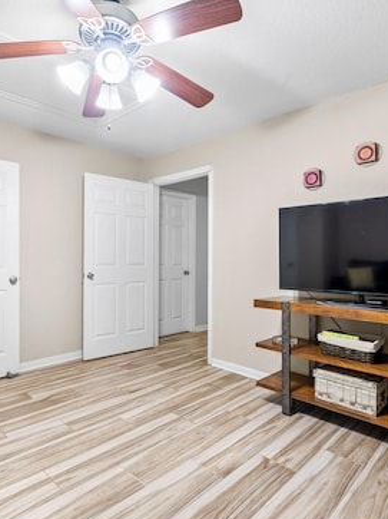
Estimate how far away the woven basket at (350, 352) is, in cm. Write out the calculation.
Edge pixels: (319, 349), (381, 355)
Actual span ≈ 39.8 cm
Span in pixels = √((381 − 319)² + (355 − 349)²) = 62 px
Focal length ≈ 340 px
Distance from the camera = focal length × actual span / span in pixels = 340 × 39.8 / 62 = 218.3 cm
